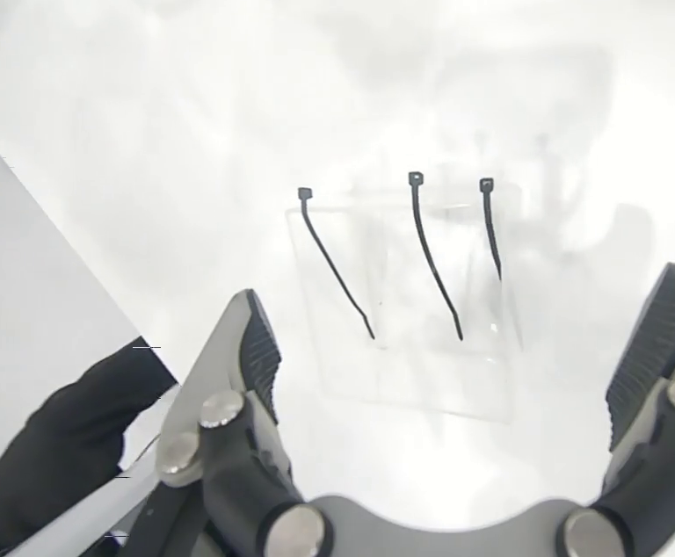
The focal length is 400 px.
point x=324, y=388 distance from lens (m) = 0.265
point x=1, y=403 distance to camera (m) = 2.415
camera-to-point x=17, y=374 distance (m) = 2.237
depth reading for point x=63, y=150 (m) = 0.313
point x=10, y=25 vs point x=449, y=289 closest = point x=449, y=289
